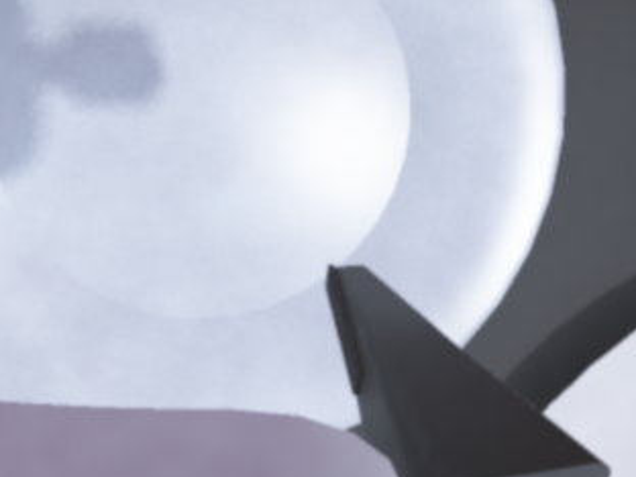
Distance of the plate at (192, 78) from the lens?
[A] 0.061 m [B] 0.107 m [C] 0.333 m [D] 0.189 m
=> [D] 0.189 m
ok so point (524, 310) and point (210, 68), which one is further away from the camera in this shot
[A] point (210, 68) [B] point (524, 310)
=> [B] point (524, 310)
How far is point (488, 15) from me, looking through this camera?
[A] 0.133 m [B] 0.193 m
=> [B] 0.193 m
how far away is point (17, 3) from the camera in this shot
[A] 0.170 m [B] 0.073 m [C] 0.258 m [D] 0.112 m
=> [A] 0.170 m
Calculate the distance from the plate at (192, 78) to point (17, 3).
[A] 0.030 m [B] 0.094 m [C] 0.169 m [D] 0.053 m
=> [D] 0.053 m
